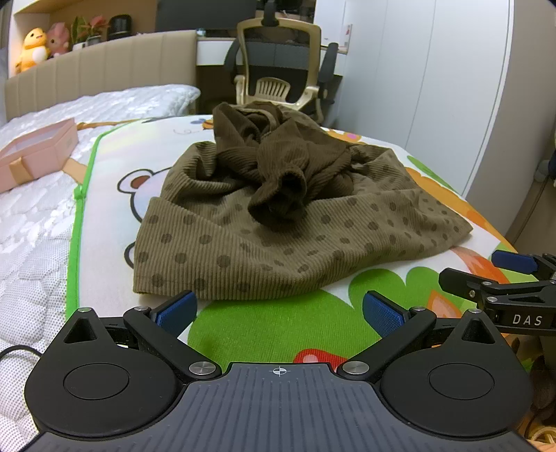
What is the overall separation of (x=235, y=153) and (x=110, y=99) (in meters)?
1.103

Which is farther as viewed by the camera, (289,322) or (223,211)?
(223,211)

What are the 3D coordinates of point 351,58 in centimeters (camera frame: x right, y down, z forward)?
(45.4, -109.5, 135.7)

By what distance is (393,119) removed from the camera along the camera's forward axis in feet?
3.550

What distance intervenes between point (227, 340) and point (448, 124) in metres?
0.996

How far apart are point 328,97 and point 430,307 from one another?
1768 mm

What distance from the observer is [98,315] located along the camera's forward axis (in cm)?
16.2

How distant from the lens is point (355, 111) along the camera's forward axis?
4.658 ft

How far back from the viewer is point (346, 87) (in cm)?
146.9

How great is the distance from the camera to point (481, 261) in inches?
10.60

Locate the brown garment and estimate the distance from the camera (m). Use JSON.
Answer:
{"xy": [278, 222], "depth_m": 0.263}

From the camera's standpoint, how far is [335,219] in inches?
10.26

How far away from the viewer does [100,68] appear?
1026mm

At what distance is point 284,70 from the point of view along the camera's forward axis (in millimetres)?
1313

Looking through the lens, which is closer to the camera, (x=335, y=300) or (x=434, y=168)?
(x=335, y=300)

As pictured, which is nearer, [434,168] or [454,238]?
[454,238]

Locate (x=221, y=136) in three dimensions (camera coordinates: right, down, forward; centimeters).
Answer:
(-8.0, -12.7, 33.4)

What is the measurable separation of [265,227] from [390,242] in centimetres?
12.7
